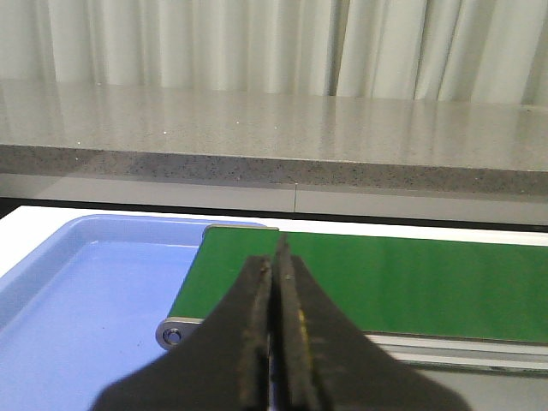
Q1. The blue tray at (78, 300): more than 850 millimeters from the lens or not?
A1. No.

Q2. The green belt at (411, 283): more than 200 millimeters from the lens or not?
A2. Yes.

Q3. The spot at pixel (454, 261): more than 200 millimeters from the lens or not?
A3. Yes.

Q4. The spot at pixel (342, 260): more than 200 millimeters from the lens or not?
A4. Yes.

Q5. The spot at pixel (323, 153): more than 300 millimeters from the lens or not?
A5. Yes.

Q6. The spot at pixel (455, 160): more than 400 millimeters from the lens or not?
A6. Yes.

